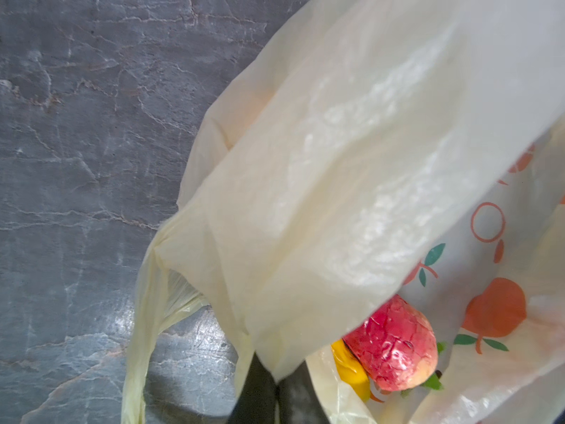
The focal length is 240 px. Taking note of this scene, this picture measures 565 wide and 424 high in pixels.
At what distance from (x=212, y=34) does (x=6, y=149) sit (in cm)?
12.3

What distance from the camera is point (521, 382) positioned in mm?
133

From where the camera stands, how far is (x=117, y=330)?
5.15 inches

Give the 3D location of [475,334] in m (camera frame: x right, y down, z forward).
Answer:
(0.132, 0.078, 0.168)

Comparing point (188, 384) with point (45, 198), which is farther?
point (188, 384)

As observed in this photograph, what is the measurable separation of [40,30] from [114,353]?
0.16 metres

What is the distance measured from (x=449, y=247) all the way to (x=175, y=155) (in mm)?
210

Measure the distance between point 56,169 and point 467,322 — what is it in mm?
275

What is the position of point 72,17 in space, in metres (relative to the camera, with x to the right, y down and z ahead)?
(-0.113, -0.098, 0.121)

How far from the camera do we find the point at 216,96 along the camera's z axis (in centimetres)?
14.4

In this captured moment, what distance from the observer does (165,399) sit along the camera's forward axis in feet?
0.46

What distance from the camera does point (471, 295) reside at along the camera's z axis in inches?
7.37

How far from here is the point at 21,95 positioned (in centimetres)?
11.6

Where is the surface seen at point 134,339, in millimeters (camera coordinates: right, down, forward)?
(-81, 65, 131)

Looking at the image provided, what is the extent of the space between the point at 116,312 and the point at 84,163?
0.08 metres

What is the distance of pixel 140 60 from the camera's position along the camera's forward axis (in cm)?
13.1

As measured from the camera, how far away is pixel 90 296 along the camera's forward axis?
12.7cm

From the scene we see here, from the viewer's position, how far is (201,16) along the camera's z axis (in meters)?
0.14

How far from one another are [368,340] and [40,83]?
0.22m
